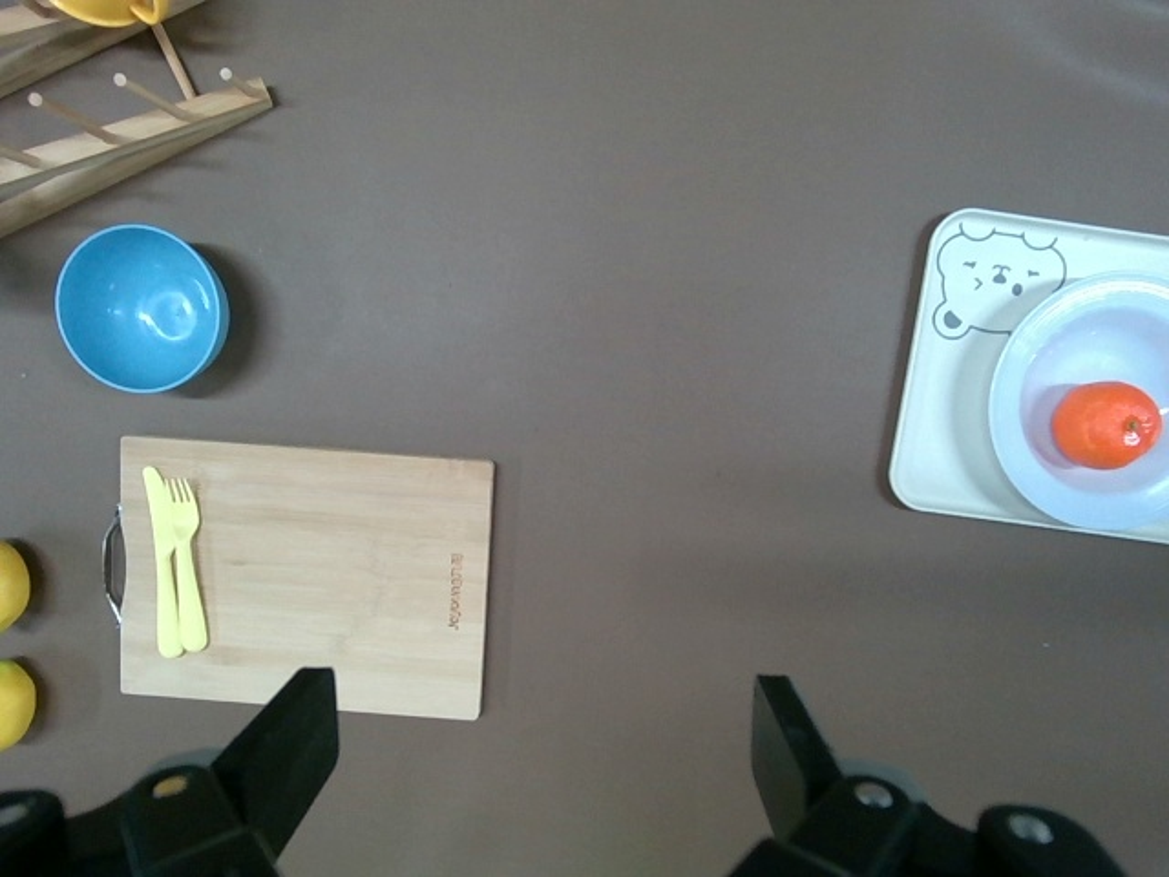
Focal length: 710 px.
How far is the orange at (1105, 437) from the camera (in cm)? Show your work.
Real span ≈ 7.1 cm
Endpoints: (1105, 382), (1105, 468)
Span in the image = 468 - 382 = 86 px
Depth = focal length * real span / span in the image = 710 * 7.1 / 86 = 58.6 cm
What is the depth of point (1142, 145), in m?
0.608
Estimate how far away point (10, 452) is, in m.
0.634
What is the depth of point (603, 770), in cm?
66.1
